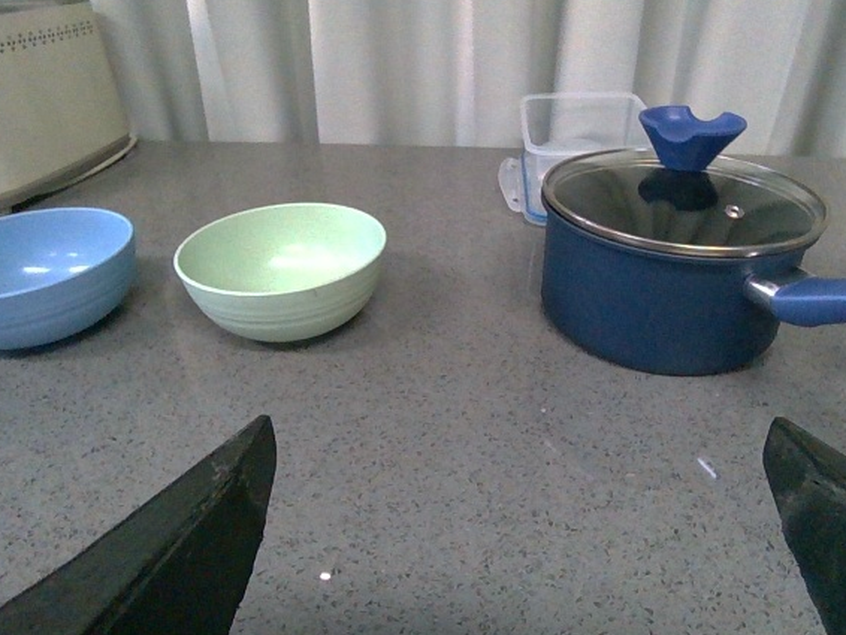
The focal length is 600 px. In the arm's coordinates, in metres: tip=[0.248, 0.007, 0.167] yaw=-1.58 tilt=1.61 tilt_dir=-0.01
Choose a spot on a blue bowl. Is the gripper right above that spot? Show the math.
Blue bowl: at (72, 280)
Going straight down, the gripper lands: below the image
Offset right in the image ≈ -0.242 m
Offset up in the image ≈ 0.239 m
Image right, in the arm's axes = (cos(yaw), sin(yaw)) = (cos(-1.58), sin(-1.58)) = (-0.009, -1.000)
Image up, in the arm's axes = (-sin(yaw), cos(yaw)) = (1.000, -0.009)
Move = offset right × image right + offset up × image up = -0.242 × (-0.009, -1.000) + 0.239 × (1.000, -0.009) = (0.241, 0.240) m
Target = tip + move = (0.248, 0.007) + (0.241, 0.240) = (0.489, 0.247) m
Distance to move = √(0.241² + 0.240²) = 0.340 m
Lined up (within 0.02 m)? 0.340 ≥ 0.02, so no
